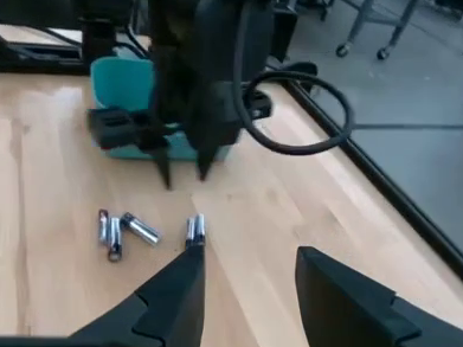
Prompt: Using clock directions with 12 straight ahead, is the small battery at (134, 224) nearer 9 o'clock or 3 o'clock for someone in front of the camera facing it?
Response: 3 o'clock

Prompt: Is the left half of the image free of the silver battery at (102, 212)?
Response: no

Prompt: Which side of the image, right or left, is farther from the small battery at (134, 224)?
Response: right

